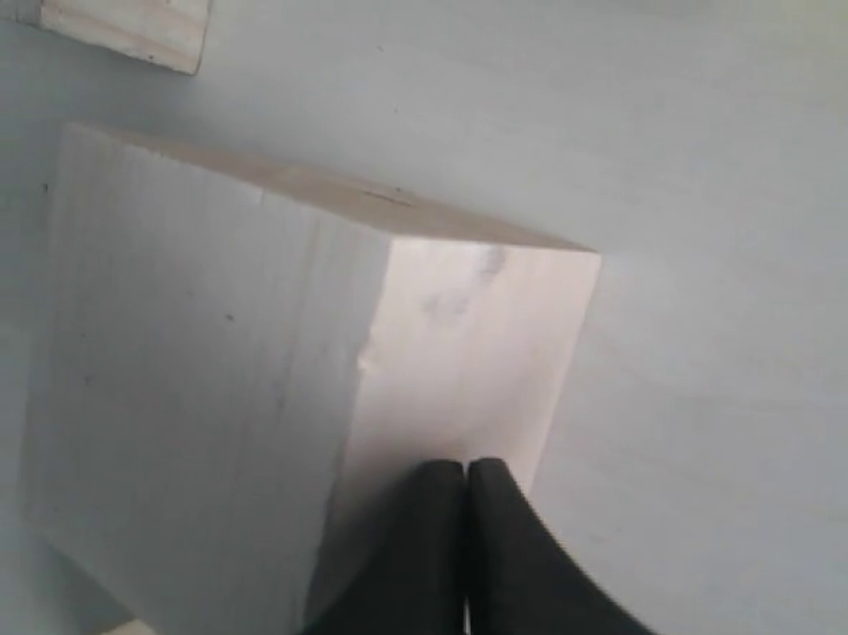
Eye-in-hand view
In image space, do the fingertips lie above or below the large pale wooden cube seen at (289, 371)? below
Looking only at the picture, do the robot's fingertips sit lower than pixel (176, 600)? no
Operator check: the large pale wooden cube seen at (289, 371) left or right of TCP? left
